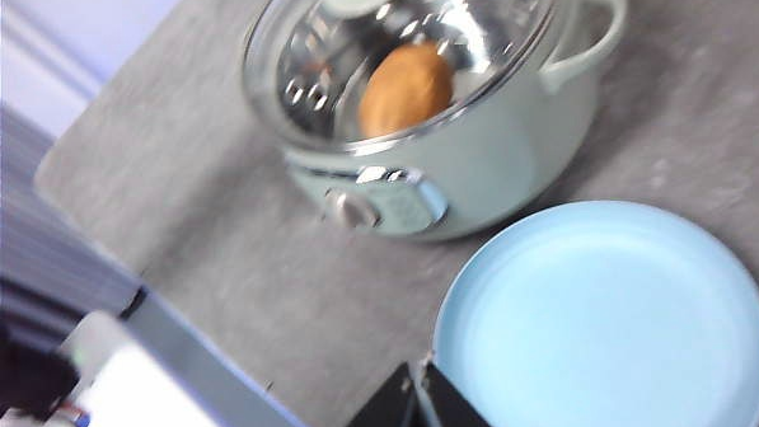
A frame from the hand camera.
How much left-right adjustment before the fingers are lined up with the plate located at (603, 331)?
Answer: Right: 12.2 centimeters.
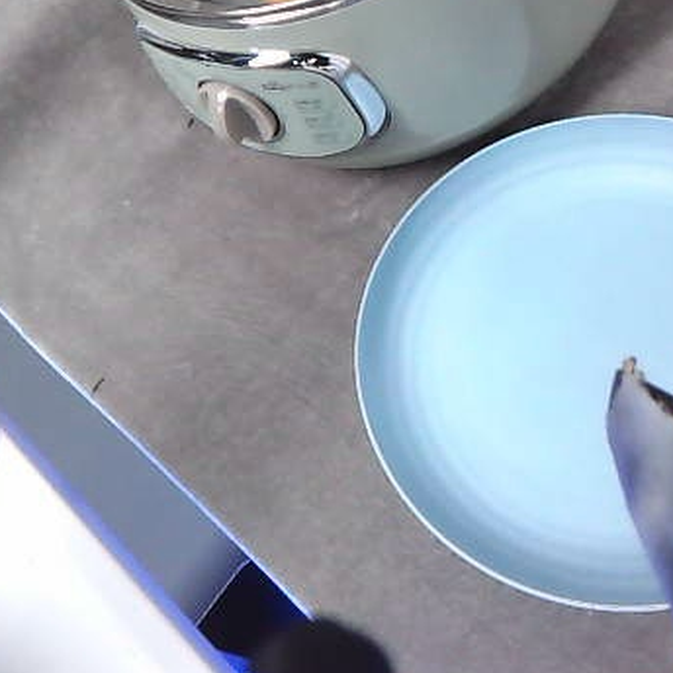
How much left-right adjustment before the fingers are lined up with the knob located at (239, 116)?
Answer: Left: 2.8 centimeters.
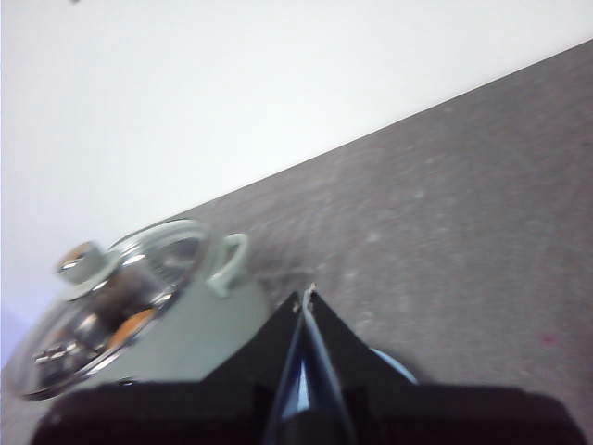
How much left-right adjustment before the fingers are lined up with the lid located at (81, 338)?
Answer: Left: 25.3 centimeters.
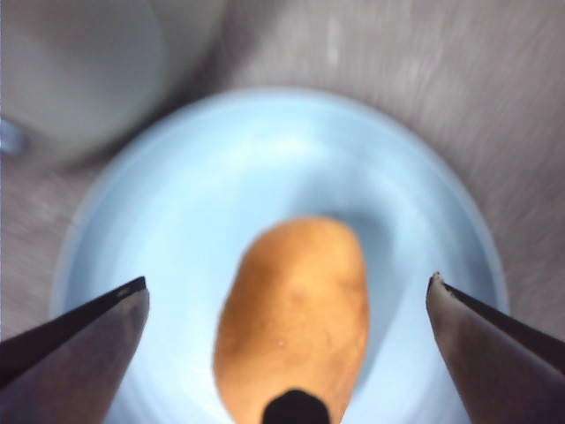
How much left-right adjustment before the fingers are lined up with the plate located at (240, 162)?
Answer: Left: 2.5 centimeters.
